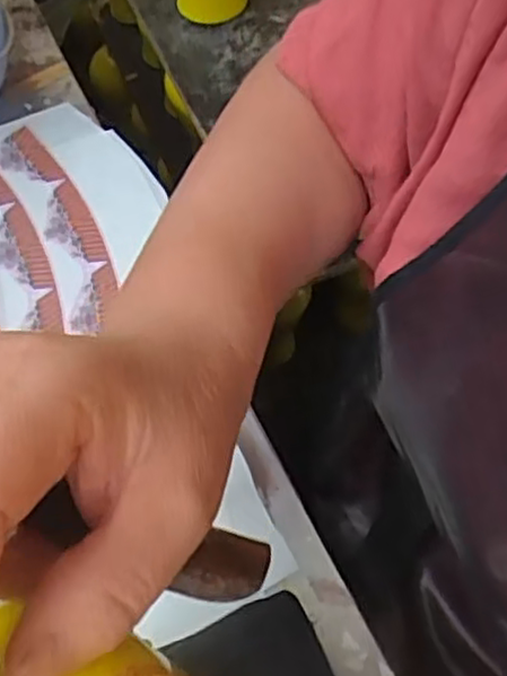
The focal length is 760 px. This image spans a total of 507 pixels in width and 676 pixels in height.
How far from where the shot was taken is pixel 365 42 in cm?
30.3

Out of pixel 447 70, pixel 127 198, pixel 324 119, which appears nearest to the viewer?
pixel 447 70

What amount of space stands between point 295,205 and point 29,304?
0.25 metres

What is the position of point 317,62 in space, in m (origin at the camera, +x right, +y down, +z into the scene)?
(0.028, -0.121, 0.331)

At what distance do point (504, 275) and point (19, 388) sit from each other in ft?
0.54

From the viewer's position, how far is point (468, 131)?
0.26 meters

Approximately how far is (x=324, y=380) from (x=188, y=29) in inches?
17.65

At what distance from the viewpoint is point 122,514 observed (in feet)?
0.60

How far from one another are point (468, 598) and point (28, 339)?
0.23 m

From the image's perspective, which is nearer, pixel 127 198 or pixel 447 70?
pixel 447 70

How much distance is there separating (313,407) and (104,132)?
26.7cm

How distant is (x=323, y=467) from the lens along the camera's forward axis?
0.46 meters

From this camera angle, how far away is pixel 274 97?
34.9 cm

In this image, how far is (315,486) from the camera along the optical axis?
1.504 feet

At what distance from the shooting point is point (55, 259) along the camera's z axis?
0.52 meters

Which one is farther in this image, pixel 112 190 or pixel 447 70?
pixel 112 190

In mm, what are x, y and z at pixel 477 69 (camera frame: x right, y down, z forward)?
(74, -90, 254)

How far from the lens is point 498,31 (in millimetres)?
243

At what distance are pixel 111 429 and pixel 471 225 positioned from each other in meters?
0.15

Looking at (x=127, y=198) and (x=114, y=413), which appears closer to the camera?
(x=114, y=413)

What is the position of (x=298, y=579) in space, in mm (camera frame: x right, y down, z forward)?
(23, 127, 402)

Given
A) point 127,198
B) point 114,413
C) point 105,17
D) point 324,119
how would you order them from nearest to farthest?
point 114,413 → point 324,119 → point 127,198 → point 105,17

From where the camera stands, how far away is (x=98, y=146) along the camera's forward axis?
56.7 centimetres
